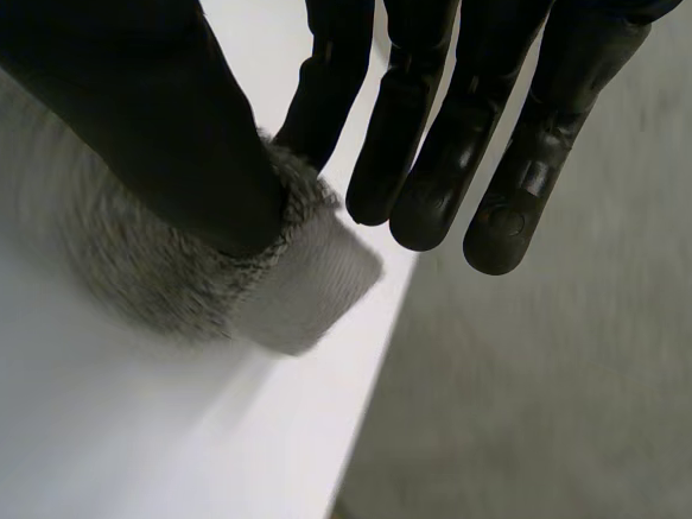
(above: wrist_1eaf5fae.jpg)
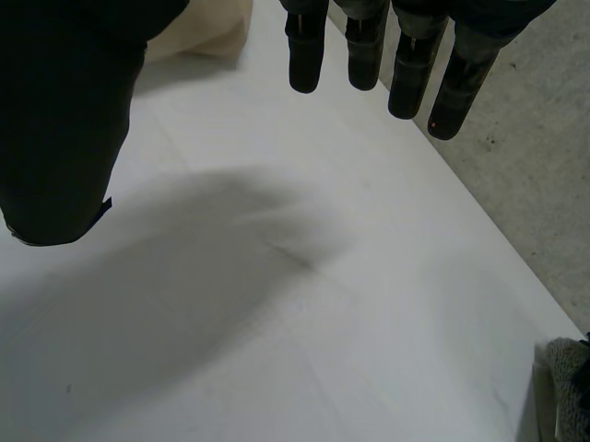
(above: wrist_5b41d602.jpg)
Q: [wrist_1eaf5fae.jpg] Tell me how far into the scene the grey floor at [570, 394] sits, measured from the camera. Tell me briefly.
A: Estimated at 31 inches.
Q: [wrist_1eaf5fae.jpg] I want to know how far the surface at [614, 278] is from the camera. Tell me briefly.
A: 27 inches, roughly.
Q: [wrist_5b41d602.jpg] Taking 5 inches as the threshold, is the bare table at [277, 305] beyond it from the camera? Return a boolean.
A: true
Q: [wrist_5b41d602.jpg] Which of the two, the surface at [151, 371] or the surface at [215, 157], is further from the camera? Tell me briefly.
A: The surface at [215, 157], I'd say.
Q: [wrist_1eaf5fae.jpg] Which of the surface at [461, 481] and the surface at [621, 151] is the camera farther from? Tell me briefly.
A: Probably the surface at [461, 481].
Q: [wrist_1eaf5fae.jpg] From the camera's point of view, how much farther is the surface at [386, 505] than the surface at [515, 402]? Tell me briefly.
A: Roughly 10 inches.
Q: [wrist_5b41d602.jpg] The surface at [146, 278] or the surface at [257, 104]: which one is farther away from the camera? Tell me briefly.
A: Looks like the surface at [257, 104].
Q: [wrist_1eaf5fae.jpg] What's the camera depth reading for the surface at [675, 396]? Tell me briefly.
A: About 29 inches from the camera.
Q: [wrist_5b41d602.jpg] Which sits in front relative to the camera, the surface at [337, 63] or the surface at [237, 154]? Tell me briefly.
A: I'd say the surface at [237, 154].
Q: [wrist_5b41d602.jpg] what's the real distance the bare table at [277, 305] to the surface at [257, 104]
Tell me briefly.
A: Close to 7 inches.
